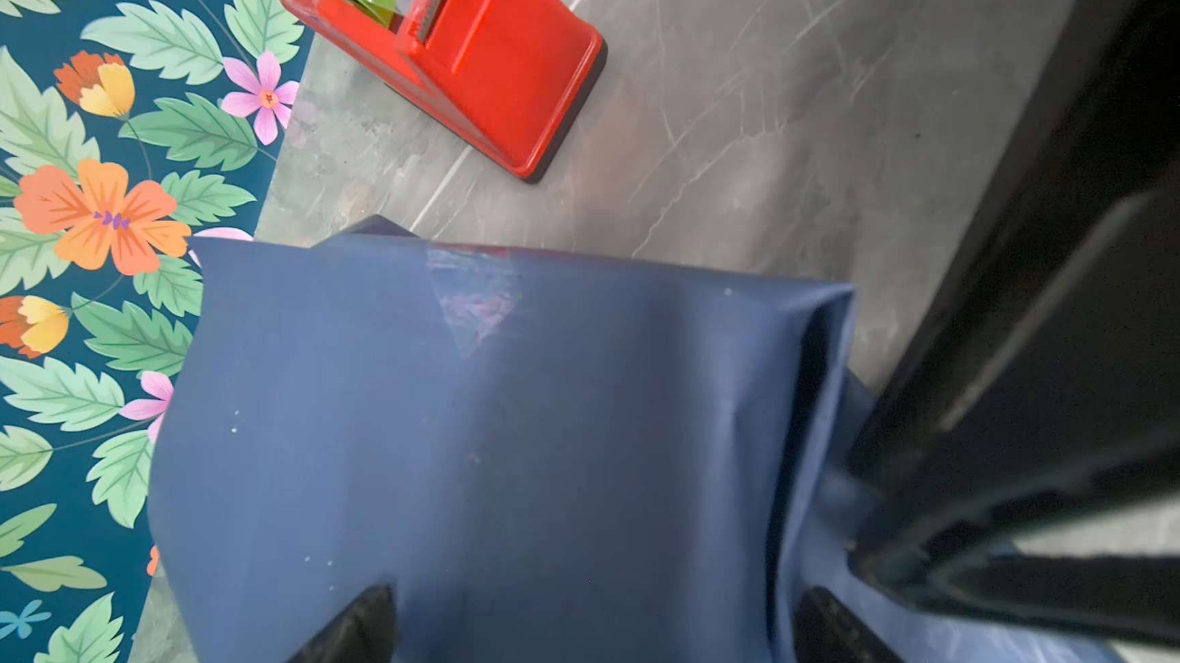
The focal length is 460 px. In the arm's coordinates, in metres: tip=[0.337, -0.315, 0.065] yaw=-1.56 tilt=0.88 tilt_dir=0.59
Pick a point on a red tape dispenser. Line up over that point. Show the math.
Red tape dispenser: pixel (443, 15)
Where the gripper would land: (696, 570)
Error right in the image ≈ -0.047 m
Error up in the image ≈ 0.160 m
Image right, in the arm's axes = (cos(yaw), sin(yaw)) = (cos(-1.56), sin(-1.56)) = (0.011, -1.000)
Image up, in the arm's axes = (-sin(yaw), cos(yaw)) = (1.000, 0.011)
Move = error right × image right + error up × image up = -0.047 × (0.011, -1.000) + 0.160 × (1.000, 0.011) = (0.159, 0.049) m
Target = tip + move = (0.337, -0.315) + (0.159, 0.049) = (0.496, -0.266) m
Distance to move = √(0.159² + 0.049²) = 0.166 m
Lined up before the move (within 0.02 m)? 0.166 ≥ 0.02, so no
